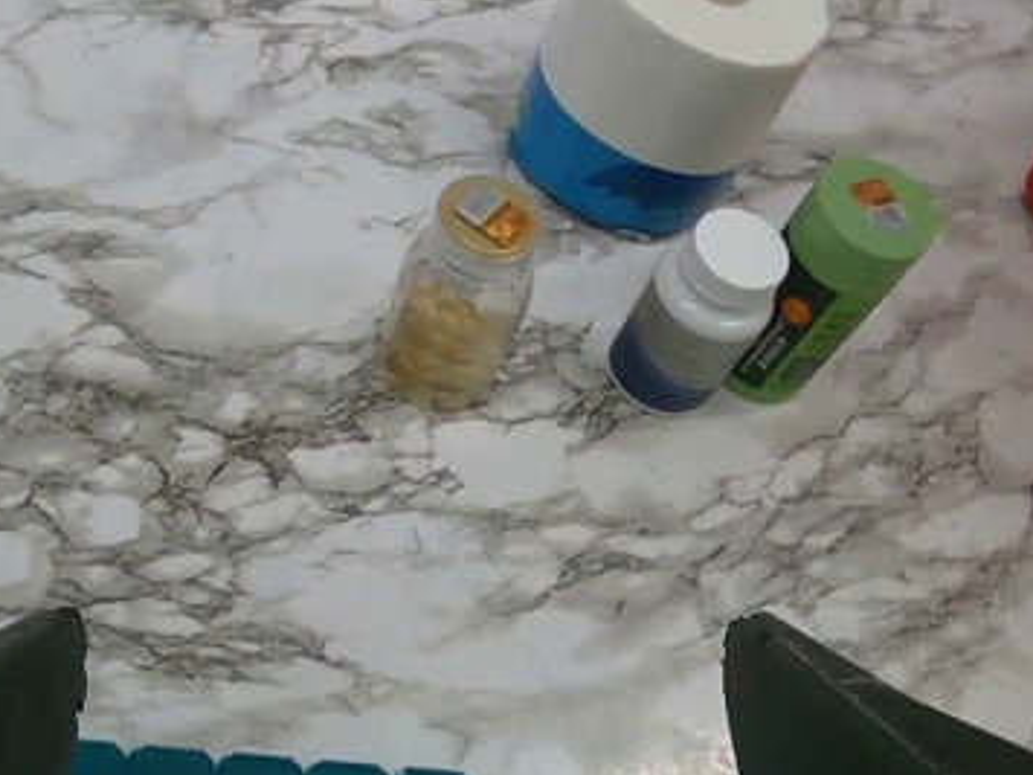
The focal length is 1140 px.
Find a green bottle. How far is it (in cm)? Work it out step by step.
Pixel: (863, 224)
Endpoints: (725, 384), (905, 175)
Size in pixels = sqrt((905 - 725)^2 + (384 - 175)^2) = 276 px
Physical size: about 11.3 cm
Depth = focal length * physical size / size in pixels = 1140 * 11.3 / 276 = 46.7 cm
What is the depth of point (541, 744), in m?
0.42
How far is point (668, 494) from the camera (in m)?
0.48
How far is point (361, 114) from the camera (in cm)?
53.9
